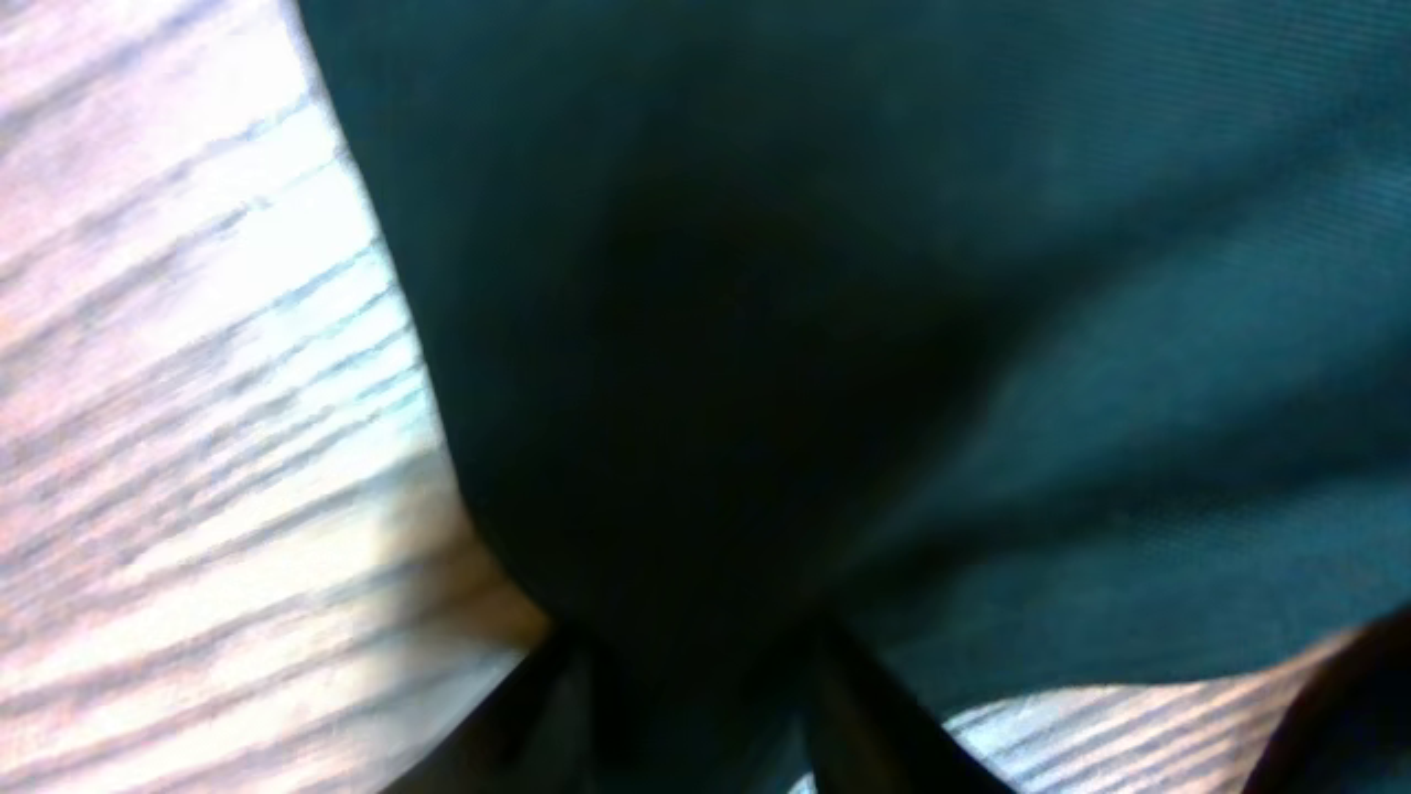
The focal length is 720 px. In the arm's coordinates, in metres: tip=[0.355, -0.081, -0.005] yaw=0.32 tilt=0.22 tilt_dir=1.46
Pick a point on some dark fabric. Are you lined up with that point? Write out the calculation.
Dark fabric: at (909, 285)
Spot straight below the gripper: (697, 655)
Offset right in the picture ≈ 0.026 m
Offset up in the picture ≈ 0.048 m
Picture right, in the arm's axes = (cos(yaw), sin(yaw)) = (cos(0.32), sin(0.32)) = (0.949, 0.315)
Picture up, in the arm's axes = (-sin(yaw), cos(yaw)) = (-0.315, 0.949)
Move = offset right · picture right + offset up · picture up = 0.026 · (0.949, 0.315) + 0.048 · (-0.315, 0.949) = (0.010, 0.054) m
Target = tip + move = (0.355, -0.081) + (0.010, 0.054) = (0.365, -0.027) m
Distance to move = √(0.010² + 0.054²) = 0.055 m
Lined up (within 0.02 m)? 0.055 ≥ 0.02, so no
